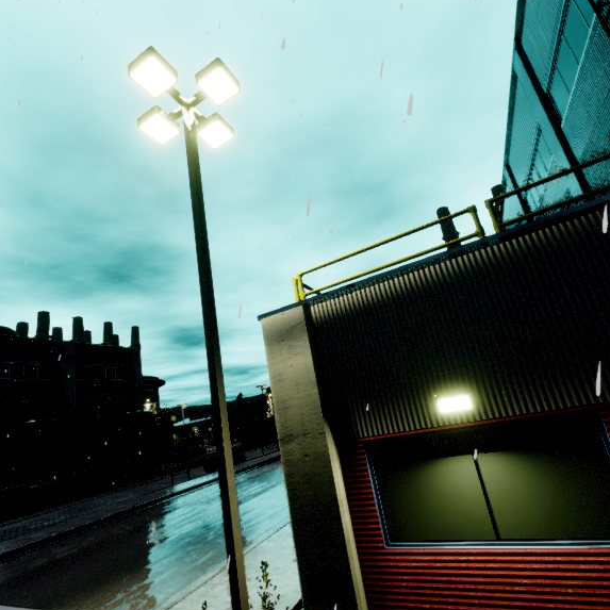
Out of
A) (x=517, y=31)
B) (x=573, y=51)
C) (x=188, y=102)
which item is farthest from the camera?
(x=517, y=31)

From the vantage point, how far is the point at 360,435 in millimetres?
5415

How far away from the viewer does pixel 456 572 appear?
4.45 meters

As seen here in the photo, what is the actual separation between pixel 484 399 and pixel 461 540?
197 cm

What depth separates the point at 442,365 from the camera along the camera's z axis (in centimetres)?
508

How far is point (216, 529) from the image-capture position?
38.4ft

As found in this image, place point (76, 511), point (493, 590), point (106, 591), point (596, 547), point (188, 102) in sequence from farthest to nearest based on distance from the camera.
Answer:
point (76, 511) → point (106, 591) → point (188, 102) → point (493, 590) → point (596, 547)

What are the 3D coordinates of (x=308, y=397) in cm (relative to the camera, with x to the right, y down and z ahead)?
(6, 159, 574)

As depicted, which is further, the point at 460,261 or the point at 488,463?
the point at 460,261

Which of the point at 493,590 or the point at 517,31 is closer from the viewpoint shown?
the point at 493,590

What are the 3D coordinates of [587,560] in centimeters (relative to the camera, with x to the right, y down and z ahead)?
(334, 303, 390)

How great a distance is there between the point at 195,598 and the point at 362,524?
13.0 feet

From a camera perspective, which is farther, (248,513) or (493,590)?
(248,513)

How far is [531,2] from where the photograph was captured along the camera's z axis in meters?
11.5

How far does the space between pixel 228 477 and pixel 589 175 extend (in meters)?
13.7

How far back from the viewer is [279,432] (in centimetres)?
586

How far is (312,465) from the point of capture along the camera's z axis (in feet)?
17.9

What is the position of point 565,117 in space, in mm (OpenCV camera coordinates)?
(8656, -6181, 11545)

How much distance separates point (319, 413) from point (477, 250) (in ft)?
11.6

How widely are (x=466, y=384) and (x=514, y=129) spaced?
58.2 feet

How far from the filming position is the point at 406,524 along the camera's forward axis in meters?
4.96

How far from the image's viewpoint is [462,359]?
16.3ft

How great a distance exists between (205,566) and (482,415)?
8.20 m
